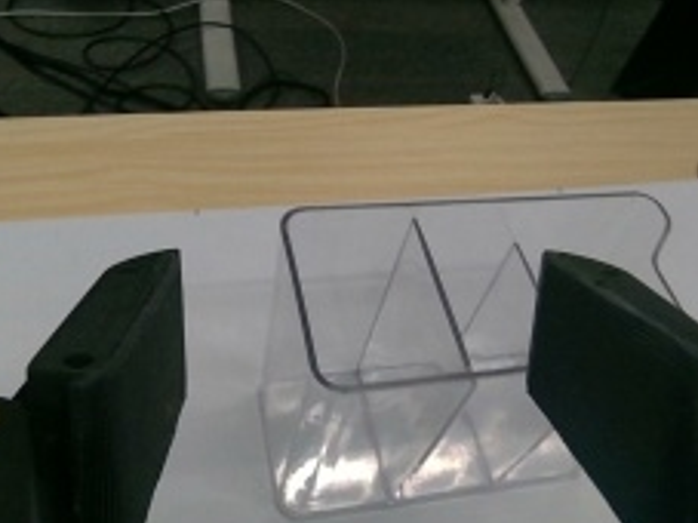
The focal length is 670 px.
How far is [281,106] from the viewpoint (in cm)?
137.7

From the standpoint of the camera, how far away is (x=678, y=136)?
46.3 cm

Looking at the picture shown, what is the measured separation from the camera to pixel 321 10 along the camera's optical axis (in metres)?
1.614

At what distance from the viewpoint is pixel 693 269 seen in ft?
1.174

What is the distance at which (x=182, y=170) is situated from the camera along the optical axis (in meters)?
0.369

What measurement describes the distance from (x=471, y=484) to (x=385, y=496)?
3.4 centimetres

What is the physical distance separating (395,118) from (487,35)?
134.6 cm

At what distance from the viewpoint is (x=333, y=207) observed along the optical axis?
0.651 feet

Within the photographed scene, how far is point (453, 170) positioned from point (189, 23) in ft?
4.219

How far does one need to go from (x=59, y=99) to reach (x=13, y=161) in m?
1.070

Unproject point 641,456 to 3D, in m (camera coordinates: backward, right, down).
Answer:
(-0.085, 0.037, 0.025)

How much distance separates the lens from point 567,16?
68.54 inches

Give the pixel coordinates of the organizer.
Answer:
(435, 373)

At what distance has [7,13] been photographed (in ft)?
4.740

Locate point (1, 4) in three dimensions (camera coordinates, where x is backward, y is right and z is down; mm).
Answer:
(-1462, -768, -567)

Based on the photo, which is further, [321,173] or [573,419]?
[321,173]

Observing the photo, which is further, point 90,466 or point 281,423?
point 281,423

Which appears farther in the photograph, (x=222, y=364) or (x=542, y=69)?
(x=542, y=69)
